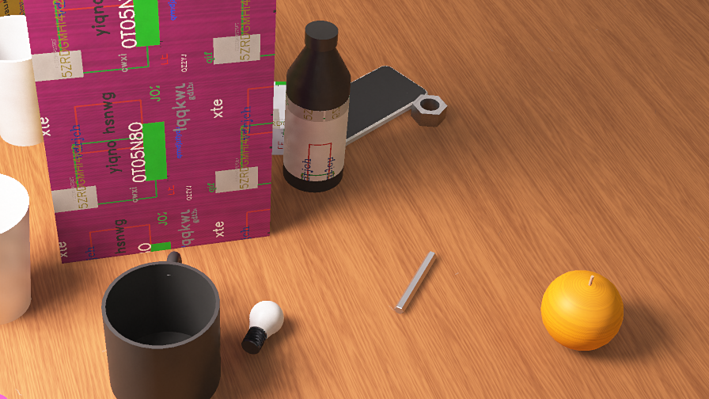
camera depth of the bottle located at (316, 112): 1048 millimeters
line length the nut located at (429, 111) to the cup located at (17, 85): 412 millimeters
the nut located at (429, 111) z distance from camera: 1195 millimeters
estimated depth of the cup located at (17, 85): 1075 millimeters
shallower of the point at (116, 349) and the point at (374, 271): the point at (116, 349)
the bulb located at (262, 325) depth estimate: 956 millimeters
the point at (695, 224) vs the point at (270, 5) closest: the point at (270, 5)
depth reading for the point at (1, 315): 958 millimeters
